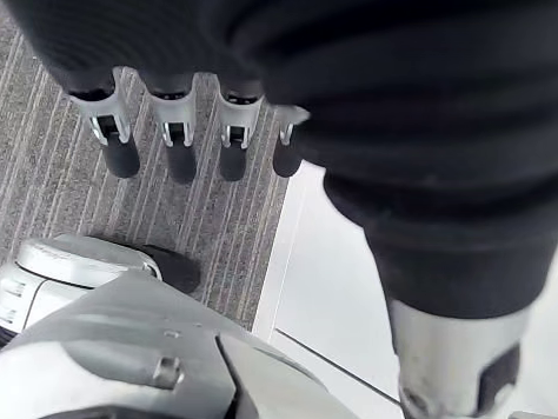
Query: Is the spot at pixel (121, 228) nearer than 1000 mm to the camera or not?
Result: Yep
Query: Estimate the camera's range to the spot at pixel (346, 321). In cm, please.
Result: 36.4 cm or so.
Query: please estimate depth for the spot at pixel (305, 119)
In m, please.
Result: Somewhere near 0.070 m.
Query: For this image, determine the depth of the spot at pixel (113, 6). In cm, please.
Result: It's roughly 6.7 cm from the lens.
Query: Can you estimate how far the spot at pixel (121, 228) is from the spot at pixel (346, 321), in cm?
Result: Approximately 36.3 cm.
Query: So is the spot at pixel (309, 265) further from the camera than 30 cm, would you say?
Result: Yep
